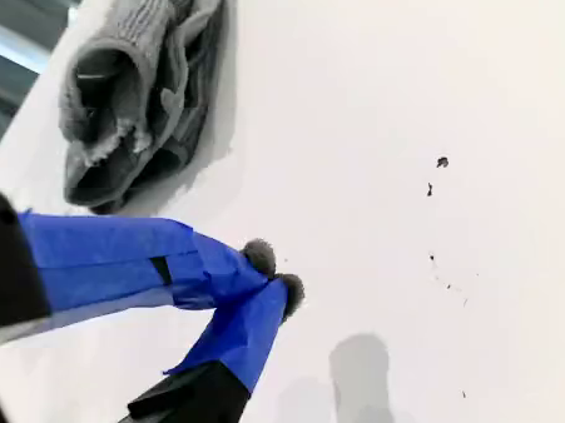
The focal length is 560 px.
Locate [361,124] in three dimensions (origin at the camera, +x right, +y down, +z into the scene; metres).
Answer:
(0.026, -0.029, 0.189)

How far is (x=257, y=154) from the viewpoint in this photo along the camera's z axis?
231mm

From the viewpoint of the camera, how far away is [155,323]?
0.776 feet

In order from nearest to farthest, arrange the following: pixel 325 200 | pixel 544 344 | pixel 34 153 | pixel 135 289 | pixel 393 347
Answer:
pixel 135 289
pixel 544 344
pixel 393 347
pixel 325 200
pixel 34 153

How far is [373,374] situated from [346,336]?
0.016 m

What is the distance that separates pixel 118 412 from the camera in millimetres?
232

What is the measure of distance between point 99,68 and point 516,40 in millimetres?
193

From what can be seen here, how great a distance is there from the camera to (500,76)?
0.496 ft

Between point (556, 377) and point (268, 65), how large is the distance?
18.2cm

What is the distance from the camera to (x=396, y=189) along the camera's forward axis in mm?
166

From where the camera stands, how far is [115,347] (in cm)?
25.3

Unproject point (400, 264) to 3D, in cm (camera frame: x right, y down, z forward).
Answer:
(3.3, 1.5, 15.4)

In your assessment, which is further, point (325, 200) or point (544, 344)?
point (325, 200)

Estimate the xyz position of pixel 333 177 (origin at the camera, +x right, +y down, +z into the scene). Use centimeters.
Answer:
(1.7, -1.2, 18.9)

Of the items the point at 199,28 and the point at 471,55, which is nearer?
the point at 471,55

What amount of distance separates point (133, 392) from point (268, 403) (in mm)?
78

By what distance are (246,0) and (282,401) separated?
0.690ft

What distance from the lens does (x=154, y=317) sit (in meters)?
0.239

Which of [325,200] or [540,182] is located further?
[325,200]

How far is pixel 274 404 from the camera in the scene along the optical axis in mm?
172

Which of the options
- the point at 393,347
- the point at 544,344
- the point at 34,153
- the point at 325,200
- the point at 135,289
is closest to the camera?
the point at 135,289

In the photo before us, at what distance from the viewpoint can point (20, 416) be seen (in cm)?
30.1

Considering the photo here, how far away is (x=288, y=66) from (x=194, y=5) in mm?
100
